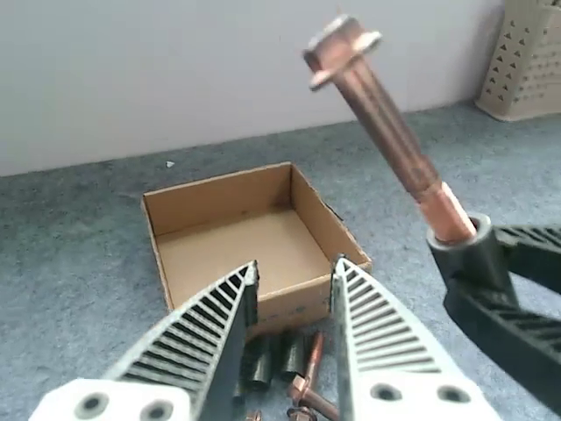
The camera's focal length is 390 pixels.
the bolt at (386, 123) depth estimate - 4.0 in
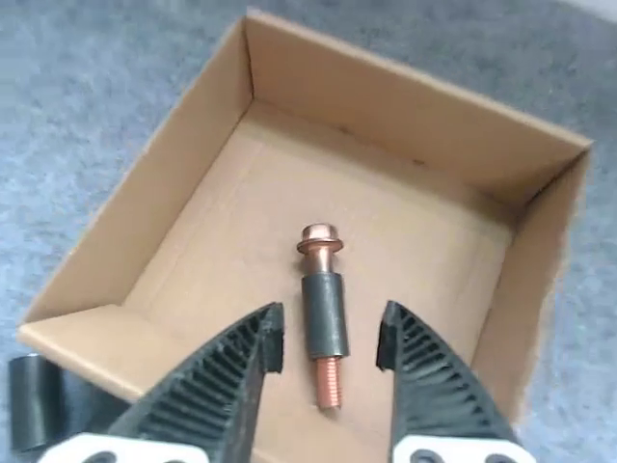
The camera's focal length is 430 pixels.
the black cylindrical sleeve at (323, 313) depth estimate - 6.9 in
